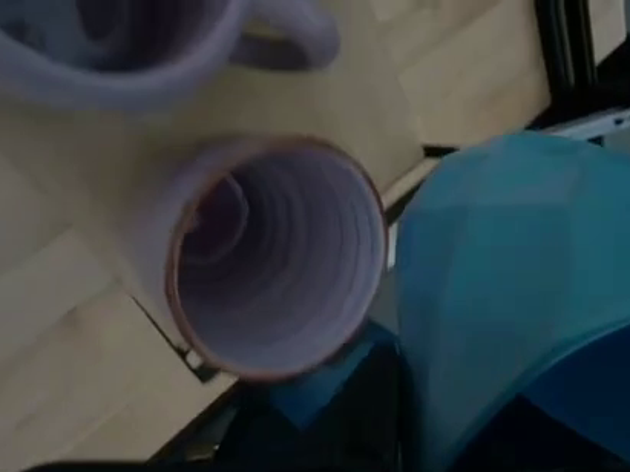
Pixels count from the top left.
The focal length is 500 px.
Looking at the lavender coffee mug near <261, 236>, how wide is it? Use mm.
That'd be about 86 mm.
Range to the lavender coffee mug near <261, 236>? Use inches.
About 9.6 in.
